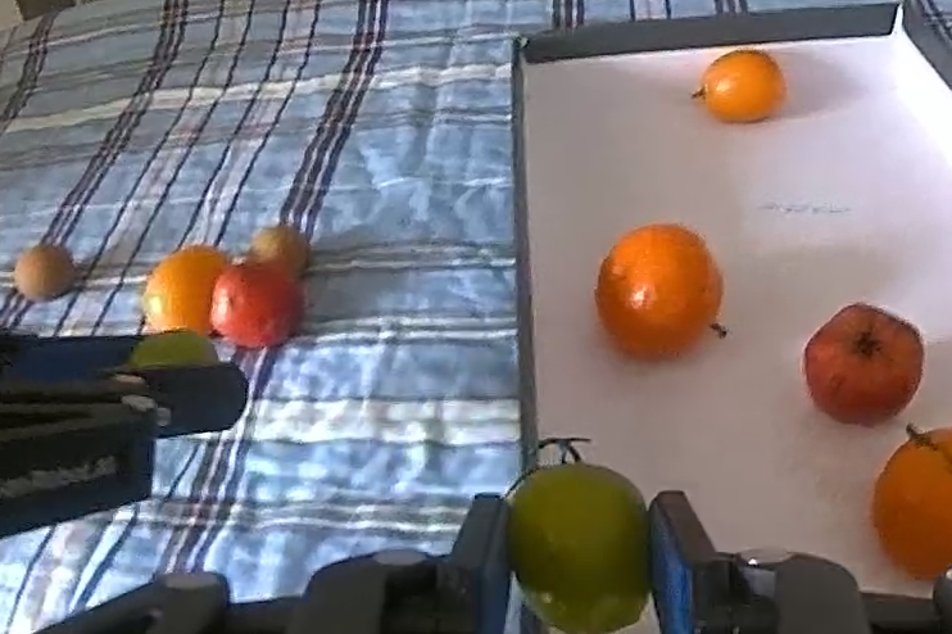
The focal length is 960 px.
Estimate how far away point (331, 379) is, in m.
0.308
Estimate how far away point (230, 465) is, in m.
0.284
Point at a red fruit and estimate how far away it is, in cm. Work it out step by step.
Pixel: (860, 354)
Opposite edges: (835, 419), (888, 313)
Size in pixels = sqrt((888 - 835)^2 + (419 - 313)^2) = 119 px
Actual size ≈ 3.2 cm
Distance from the camera = focal length * actual size / size in pixels = 960 * 3.2 / 119 = 25.8 cm
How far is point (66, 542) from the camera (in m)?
0.257
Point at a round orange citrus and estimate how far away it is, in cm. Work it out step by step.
Pixel: (746, 82)
Opposite edges: (709, 113), (776, 61)
Size in pixels = sqrt((776 - 709)^2 + (113 - 61)^2) = 85 px
Actual size ≈ 3.6 cm
Distance from the camera = focal length * actual size / size in pixels = 960 * 3.6 / 85 = 40.7 cm
